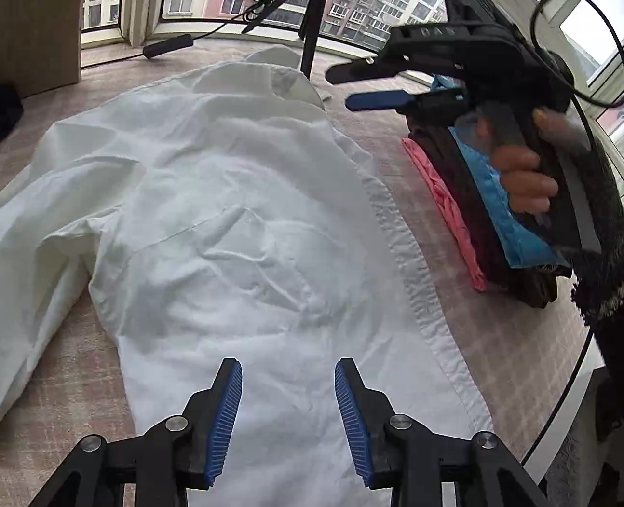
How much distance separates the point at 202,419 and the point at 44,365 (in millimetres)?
129

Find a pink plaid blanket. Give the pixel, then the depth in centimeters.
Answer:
(66,385), 11.2 centimeters

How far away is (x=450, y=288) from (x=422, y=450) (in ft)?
0.750

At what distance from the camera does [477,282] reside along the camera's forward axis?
0.283 m

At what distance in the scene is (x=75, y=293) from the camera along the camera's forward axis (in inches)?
5.53

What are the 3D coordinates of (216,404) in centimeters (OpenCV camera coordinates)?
(-2.9, 4.7, 8.1)

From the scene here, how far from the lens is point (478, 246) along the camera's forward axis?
0.941ft

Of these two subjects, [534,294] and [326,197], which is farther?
[534,294]

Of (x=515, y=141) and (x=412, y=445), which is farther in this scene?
(x=515, y=141)

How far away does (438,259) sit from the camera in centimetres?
27.6

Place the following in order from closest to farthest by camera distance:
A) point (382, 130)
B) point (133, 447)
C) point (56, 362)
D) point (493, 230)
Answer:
point (133, 447) → point (56, 362) → point (493, 230) → point (382, 130)

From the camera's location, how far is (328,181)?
0.242 metres

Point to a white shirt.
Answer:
[220, 226]

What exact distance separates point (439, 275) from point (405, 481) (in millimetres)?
237

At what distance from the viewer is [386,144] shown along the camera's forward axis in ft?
1.141

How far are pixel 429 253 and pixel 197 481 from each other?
269 millimetres

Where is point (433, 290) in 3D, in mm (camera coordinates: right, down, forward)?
(109, 31, 251)

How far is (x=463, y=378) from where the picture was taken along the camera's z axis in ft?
0.693

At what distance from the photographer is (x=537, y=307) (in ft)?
1.060
